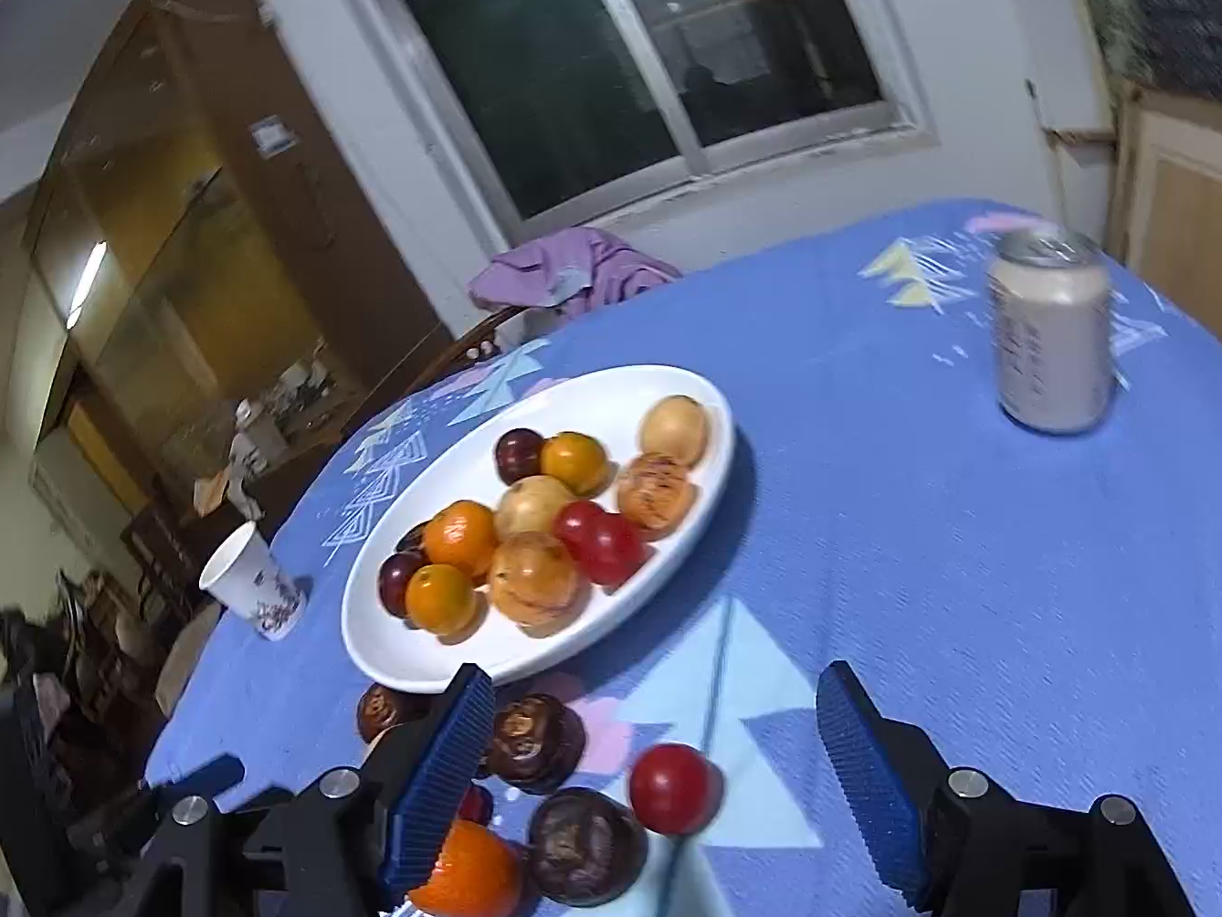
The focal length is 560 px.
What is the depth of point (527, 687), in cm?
25.0
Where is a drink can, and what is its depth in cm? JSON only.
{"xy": [1047, 276], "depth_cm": 17.9}
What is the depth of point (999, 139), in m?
0.896
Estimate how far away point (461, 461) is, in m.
0.403
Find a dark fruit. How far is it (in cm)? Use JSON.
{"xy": [397, 568], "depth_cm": 29.2}
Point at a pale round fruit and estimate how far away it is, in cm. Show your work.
Pixel: (529, 507)
Edges: (496, 513), (573, 496)
Size in pixels = √((573 - 496)² + (513 - 496)²) = 79 px
Real size ≈ 4.3 cm
Depth = focal length · real size / size in pixels = 560 · 4.3 / 79 = 30.5 cm
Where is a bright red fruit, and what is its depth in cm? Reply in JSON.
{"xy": [671, 783], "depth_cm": 16.4}
